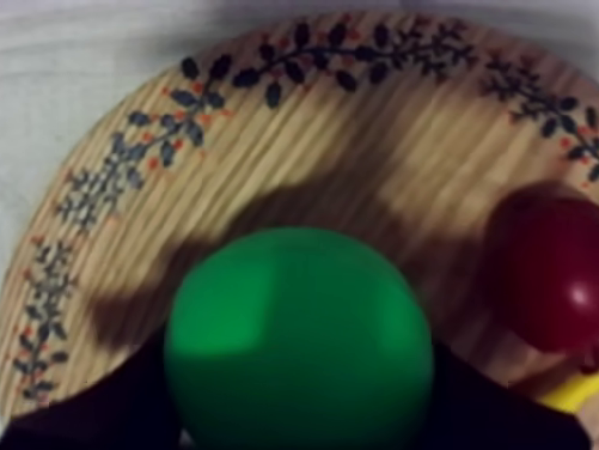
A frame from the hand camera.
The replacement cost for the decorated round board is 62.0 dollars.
The point at (563, 269) is how far from the camera?
10.5 cm
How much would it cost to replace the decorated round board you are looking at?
62.0 dollars
How far is it from the point at (563, 269) over to the point at (297, 336)?
7.2 cm
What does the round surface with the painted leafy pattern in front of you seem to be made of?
Wood
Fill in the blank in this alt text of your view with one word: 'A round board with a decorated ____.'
Border
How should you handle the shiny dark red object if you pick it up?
Grip it gently
